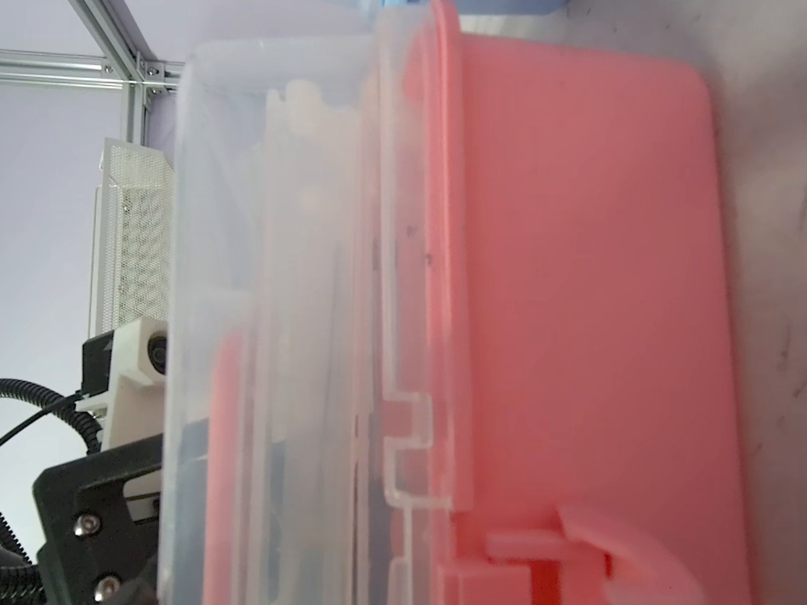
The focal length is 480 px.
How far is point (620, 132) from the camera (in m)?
0.11
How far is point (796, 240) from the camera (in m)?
0.10
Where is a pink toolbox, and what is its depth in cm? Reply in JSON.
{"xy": [463, 453], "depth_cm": 8.5}
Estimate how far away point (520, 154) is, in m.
0.10
